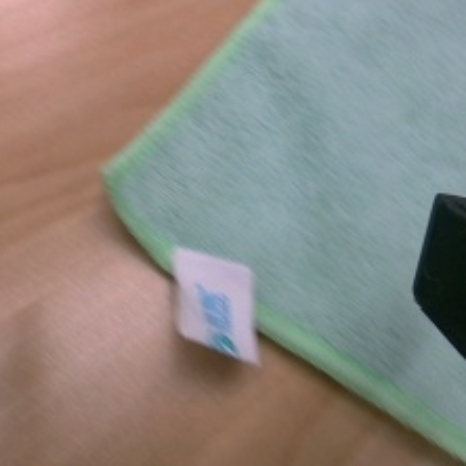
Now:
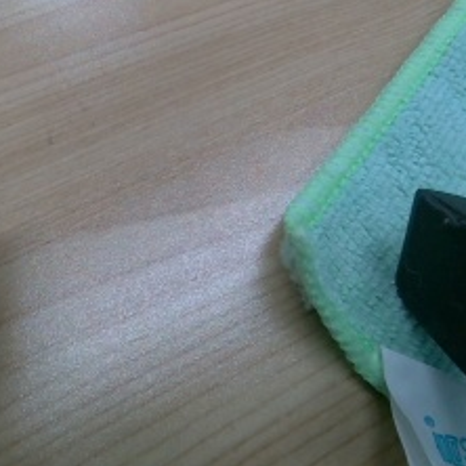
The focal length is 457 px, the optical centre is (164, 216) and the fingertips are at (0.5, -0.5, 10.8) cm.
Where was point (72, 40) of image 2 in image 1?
out of view
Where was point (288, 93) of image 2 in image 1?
[126, 83]
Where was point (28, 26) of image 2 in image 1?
out of view
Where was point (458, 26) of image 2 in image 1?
[252, 24]
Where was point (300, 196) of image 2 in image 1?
[123, 151]
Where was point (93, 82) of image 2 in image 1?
out of view
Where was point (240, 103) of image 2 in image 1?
[90, 95]
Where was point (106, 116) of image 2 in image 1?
out of view
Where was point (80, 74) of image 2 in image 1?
out of view
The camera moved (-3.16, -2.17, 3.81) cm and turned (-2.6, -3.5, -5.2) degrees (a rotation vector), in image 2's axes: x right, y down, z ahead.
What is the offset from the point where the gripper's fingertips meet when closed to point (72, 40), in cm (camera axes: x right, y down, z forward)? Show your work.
Match in image 1: out of view, so can't triangulate
Estimated depth: about 12.6 cm
Right of the camera = (x - centre x) * depth / focal length = (72 - 164) * 12.6 / 457 = -2.5 cm
Down from the camera = (y - centre y) * depth / focal length = (40 - 216) * 12.6 / 457 = -4.9 cm
Offset = (right, down, depth) - fingertips = (-2.5, -4.9, 12.6) - (0.5, -0.5, 10.8) = (-3.0, -4.4, 1.8) cm
Would closing now pinch that exact spot? no
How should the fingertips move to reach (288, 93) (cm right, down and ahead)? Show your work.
Match in image 1: (126, 83)
Lens distortion: small
Without the rotation = (126, 83) rotated by (2.6, 3.5, 5.2) degrees = (167, 59)
Shift in x = 167 - 288 = -121 px
Pixels from centre = 167 - 164 = 3 px
Depth = (focal length * move right - pixels from centre * move ahead) / shift = (457 * (-3.16) - 3 * 3.81) / (-121) = (-1444.12 - 11.43) / (-121) = -1455.55 / (-121) = 12.0 cm
Right of the camera = (x - centre x) * depth / focal length = (288 - 164) * 12.0 / 457 = 3.3 cm
Down from the camera = (y - centre y) * depth / focal length = (93 - 216) * 12.0 / 457 = -3.2 cm
Offset = (right, down, depth) - fingertips = (3.3, -3.2, 12.0) - (0.5, -0.5, 10.8) = (2.8, -2.7, 1.2) cm
Would closing now pinch that exact spot? no
